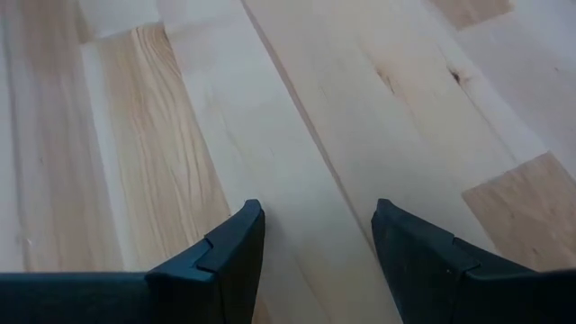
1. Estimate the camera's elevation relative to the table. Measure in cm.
11cm
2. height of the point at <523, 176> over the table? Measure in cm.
0cm
